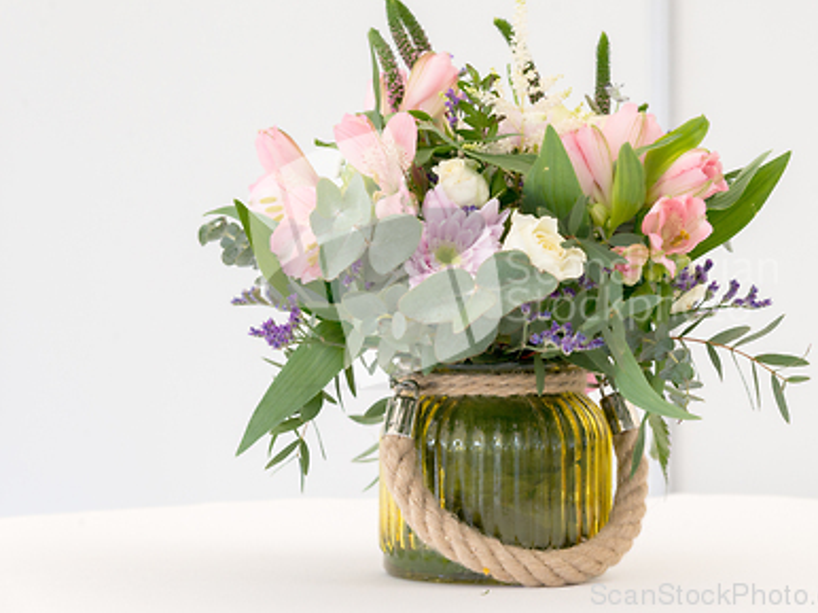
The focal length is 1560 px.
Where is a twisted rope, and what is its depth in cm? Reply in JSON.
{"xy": [513, 556], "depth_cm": 74.7}
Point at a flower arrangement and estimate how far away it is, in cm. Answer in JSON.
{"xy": [492, 240], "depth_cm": 72.4}
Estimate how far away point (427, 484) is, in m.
0.762
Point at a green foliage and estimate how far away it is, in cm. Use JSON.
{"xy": [297, 382], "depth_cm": 74.8}
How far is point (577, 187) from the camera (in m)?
0.729
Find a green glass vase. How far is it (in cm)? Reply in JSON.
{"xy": [505, 476], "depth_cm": 75.5}
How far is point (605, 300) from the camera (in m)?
0.728
